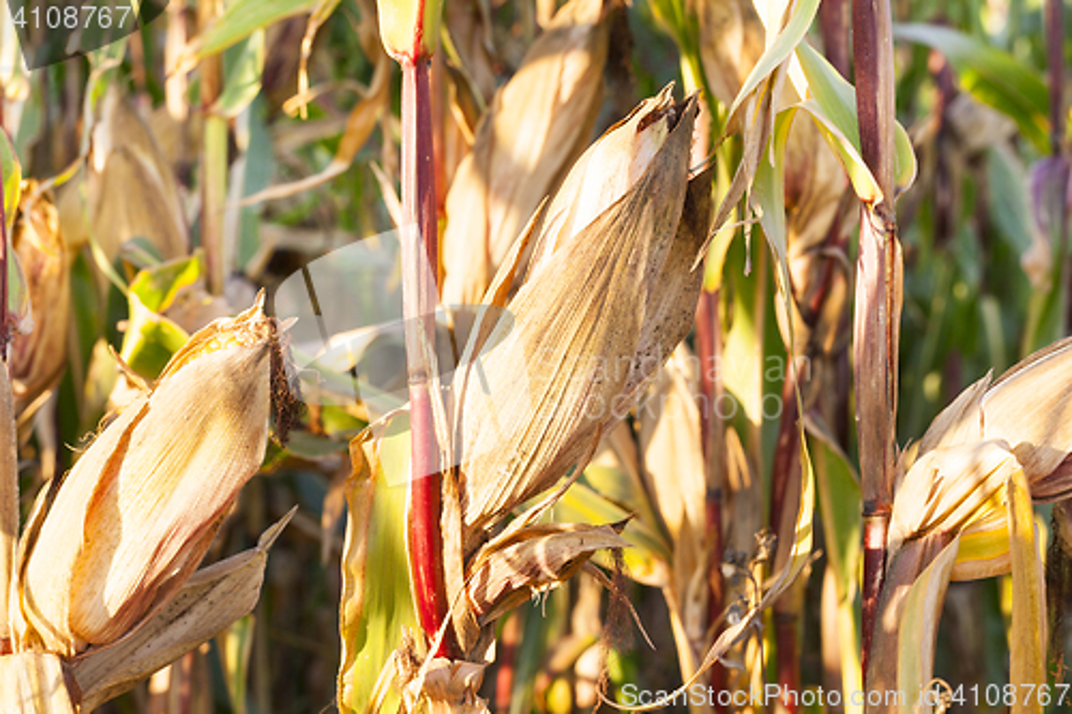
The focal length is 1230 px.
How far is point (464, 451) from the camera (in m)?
0.52
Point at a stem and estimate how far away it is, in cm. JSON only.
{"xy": [421, 346], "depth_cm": 50.7}
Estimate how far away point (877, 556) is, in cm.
56.6
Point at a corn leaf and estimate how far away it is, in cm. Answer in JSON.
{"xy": [179, 625], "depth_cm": 58.9}
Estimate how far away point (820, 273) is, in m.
0.76
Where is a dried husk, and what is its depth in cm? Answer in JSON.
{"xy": [586, 320], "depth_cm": 50.7}
